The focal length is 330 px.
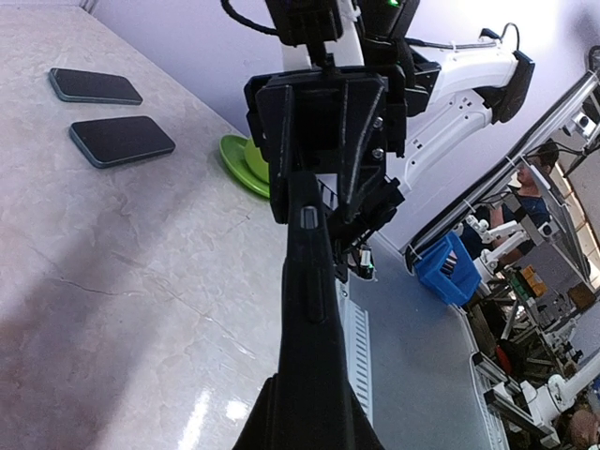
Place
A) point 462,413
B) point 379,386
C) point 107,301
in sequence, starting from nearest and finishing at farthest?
point 107,301 < point 379,386 < point 462,413

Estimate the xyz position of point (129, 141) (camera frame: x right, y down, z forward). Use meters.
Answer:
(-0.205, -0.101, 0.353)

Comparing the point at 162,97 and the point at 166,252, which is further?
the point at 162,97

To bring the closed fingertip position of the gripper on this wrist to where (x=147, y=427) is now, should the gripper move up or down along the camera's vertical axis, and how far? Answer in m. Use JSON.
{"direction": "down", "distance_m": 0.082}

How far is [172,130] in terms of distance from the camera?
0.452 meters

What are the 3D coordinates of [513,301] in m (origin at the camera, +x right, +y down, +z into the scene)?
(2.644, 0.944, 3.475)

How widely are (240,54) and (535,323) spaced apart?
3.829 meters

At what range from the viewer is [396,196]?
49.5 cm

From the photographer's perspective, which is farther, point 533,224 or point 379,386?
point 533,224

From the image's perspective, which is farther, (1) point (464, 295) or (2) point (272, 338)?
(1) point (464, 295)

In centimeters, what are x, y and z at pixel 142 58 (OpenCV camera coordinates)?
(-31.7, -33.3, 55.1)

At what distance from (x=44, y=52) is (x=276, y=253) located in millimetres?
463

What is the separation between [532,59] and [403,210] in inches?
19.07

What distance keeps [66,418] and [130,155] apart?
11.18 inches

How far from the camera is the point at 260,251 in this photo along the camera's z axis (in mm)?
406

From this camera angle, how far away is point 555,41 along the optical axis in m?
0.516

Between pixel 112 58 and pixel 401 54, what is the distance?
0.504 metres

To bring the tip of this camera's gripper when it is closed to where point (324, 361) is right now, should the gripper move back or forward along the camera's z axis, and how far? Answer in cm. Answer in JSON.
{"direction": "back", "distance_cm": 3.2}

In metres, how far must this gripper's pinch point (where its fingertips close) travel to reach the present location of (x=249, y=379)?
0.193

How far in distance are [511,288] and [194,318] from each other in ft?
14.158

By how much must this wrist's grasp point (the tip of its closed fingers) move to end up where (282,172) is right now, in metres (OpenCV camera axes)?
(-0.010, -0.075, 0.058)

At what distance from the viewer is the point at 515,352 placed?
110.34 inches

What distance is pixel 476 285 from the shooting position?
75.9 cm

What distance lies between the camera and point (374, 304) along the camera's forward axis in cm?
51.3

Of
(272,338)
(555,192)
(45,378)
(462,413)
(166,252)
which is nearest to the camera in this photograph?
(45,378)

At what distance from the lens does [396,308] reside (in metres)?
0.559

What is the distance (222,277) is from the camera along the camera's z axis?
0.331m
